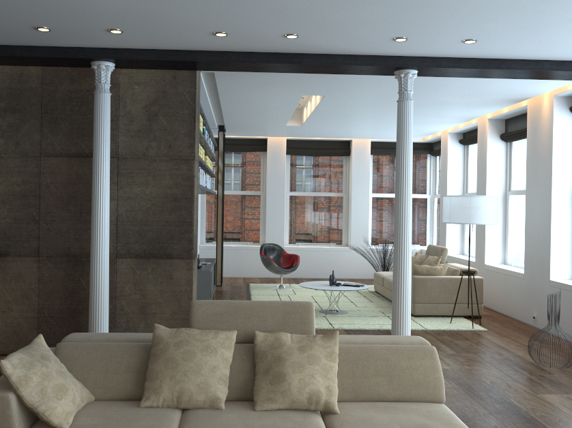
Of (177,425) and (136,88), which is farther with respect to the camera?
(136,88)

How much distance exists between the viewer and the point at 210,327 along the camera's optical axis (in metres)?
3.75

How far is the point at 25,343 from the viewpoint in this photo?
235 inches

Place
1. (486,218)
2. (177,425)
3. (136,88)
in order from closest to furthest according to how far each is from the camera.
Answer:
(177,425), (136,88), (486,218)

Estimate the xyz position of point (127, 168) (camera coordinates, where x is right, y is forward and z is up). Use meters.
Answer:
(-1.59, 6.02, 0.46)

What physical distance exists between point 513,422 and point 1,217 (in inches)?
195

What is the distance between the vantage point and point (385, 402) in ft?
12.0

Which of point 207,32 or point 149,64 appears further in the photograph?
point 149,64

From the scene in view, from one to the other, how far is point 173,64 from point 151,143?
0.82m

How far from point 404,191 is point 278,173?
7.15 metres

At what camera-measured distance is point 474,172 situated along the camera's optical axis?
1128 centimetres

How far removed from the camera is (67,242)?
5.99 meters

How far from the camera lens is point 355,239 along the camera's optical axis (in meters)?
13.1

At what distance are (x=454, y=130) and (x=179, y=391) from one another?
906 centimetres

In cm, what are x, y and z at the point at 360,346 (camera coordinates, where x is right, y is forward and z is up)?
(46, 379, -83)

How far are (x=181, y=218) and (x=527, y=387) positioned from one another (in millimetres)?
3555

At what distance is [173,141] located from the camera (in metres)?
6.05

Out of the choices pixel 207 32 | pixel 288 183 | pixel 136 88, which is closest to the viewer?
pixel 207 32

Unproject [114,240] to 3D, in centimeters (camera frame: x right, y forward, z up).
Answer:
(-172, 602, -27)

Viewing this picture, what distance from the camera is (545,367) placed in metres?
6.08

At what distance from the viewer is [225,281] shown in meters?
12.3

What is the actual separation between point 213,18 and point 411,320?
17.1ft
